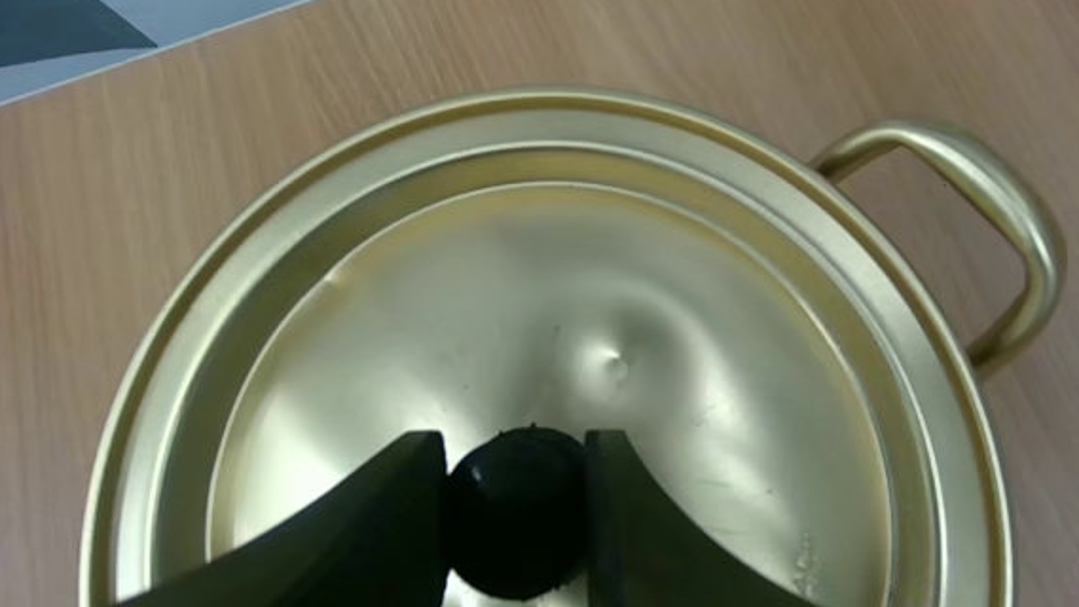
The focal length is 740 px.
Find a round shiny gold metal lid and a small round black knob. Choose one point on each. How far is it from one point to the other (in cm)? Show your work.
Round shiny gold metal lid: at (567, 260), depth ~ 15.7 cm
Small round black knob: at (516, 492), depth ~ 11.6 cm
Gap across the image ~ 3.8 cm
Depth gap = 15.7 - 11.6 = 4.1 cm
Total distance = sqrt(gap across the image**2 + depth gap**2) = sqrt(3.8**2 + 4.1**2) = 5.6 cm
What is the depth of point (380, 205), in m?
0.164
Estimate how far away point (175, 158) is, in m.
0.252
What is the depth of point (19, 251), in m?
0.248
